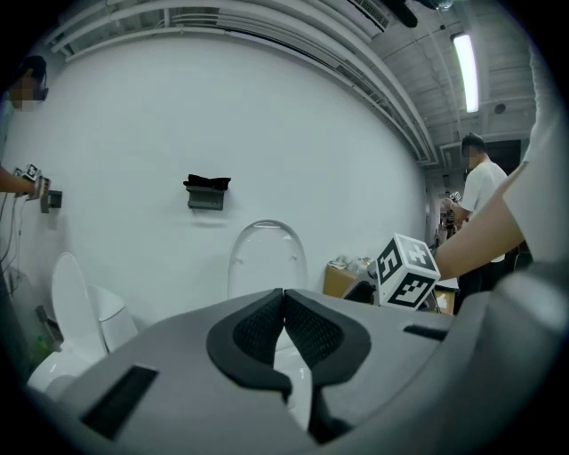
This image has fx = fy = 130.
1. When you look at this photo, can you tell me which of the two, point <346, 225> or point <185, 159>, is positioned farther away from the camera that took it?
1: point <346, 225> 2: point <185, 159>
1
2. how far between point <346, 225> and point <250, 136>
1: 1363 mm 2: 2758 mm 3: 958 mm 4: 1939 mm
3
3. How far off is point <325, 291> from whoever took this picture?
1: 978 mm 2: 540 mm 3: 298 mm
1
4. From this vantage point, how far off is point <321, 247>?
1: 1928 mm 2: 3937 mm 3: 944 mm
3
